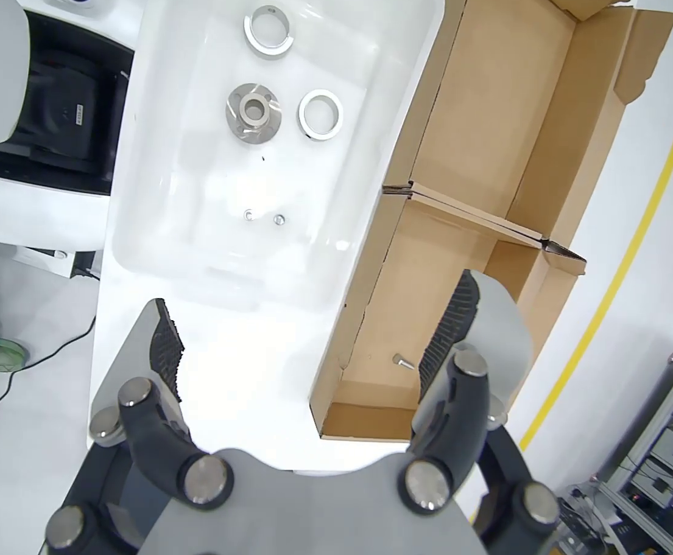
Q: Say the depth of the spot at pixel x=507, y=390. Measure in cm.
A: 8.9
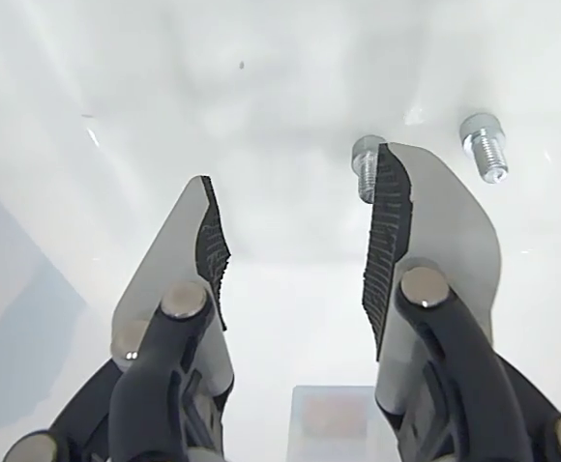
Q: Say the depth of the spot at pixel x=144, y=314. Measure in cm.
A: 9.2
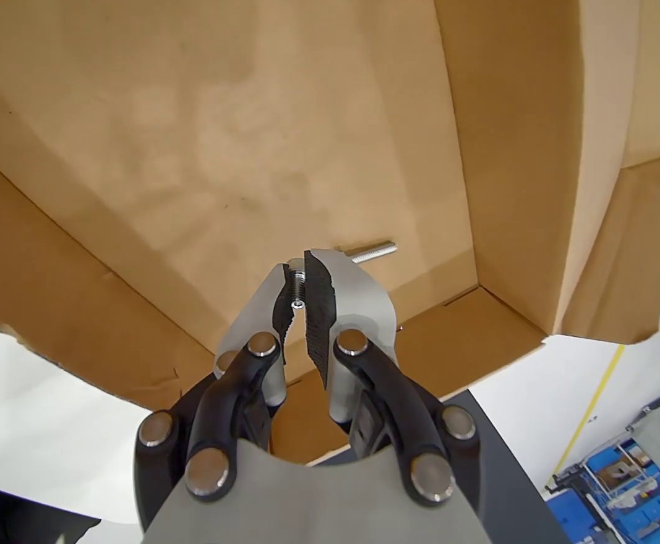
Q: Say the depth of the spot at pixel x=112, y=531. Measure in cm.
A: 176.9
